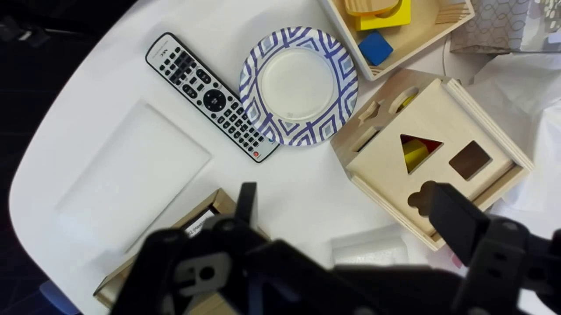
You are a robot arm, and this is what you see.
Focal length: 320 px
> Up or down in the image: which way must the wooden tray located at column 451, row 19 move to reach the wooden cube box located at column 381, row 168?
Down
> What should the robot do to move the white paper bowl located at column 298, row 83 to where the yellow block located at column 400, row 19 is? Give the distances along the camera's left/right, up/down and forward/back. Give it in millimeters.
120 mm to the right, 66 mm up, 42 mm back
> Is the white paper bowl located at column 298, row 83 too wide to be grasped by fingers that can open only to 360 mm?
No
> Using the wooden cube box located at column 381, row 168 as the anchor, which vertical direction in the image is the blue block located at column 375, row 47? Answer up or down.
Up
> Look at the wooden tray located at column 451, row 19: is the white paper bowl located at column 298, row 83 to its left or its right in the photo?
Left
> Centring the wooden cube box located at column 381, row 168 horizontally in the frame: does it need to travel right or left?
Left
